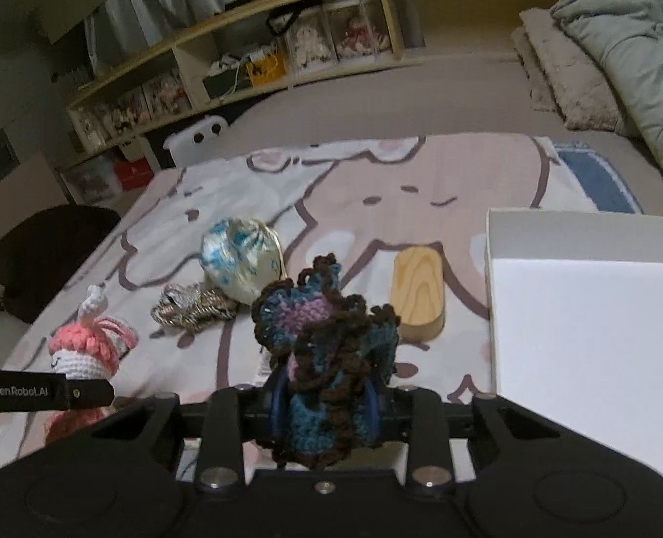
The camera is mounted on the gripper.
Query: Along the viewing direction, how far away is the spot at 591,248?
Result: around 269 millimetres
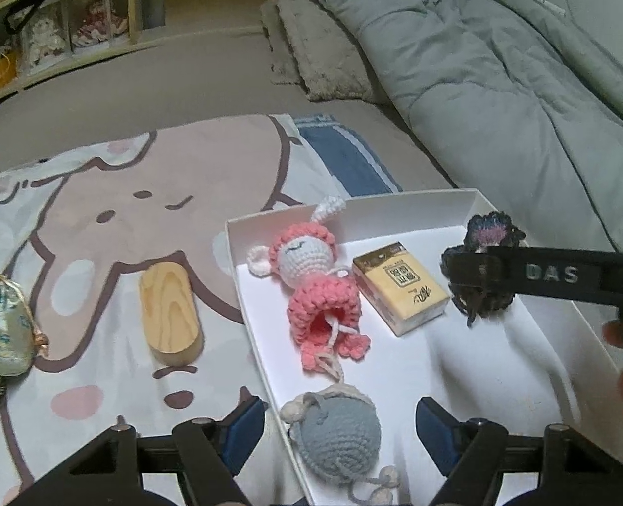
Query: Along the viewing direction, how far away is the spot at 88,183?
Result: around 402 millimetres
